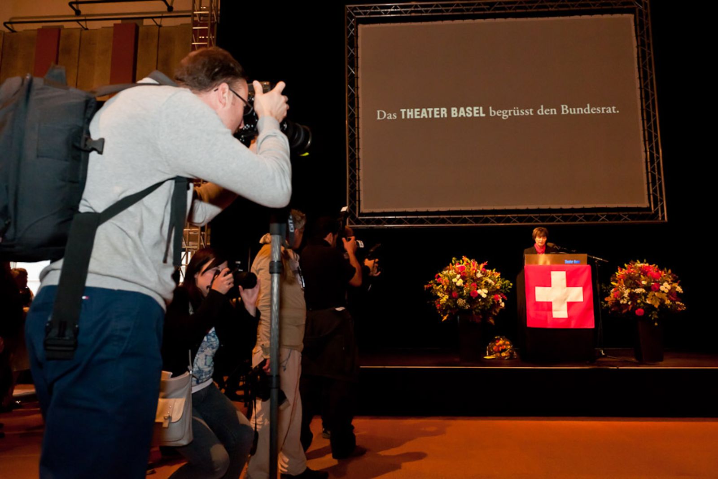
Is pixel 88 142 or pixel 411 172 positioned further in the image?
pixel 411 172

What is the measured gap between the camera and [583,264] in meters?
5.36

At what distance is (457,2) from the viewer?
6.43 m

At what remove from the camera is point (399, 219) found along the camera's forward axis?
6465mm

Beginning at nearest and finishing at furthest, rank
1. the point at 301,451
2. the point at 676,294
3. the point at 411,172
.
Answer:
the point at 301,451
the point at 676,294
the point at 411,172

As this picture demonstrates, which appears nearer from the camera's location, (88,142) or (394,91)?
(88,142)

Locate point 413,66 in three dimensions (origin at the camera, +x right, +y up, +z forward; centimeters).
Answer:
(65, 206, 642)

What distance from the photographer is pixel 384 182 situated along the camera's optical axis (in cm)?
630

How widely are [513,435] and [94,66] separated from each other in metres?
7.42

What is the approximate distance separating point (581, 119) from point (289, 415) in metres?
4.90

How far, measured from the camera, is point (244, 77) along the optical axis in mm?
1274

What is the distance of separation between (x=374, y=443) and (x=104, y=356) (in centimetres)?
334

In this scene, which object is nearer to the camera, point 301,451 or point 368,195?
point 301,451

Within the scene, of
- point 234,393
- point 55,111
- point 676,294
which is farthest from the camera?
point 676,294

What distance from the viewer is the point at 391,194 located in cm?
627

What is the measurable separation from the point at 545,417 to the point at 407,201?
2.74 metres

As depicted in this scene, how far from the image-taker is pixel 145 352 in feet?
3.21

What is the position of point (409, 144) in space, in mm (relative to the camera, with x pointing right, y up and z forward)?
(593, 1108, 6285)

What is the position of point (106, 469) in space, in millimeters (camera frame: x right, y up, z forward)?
(-426, -388, 910)

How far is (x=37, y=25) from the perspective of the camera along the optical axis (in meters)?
8.26

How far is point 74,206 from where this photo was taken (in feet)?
3.19

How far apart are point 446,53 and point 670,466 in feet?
15.8

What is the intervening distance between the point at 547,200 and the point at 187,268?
470 cm
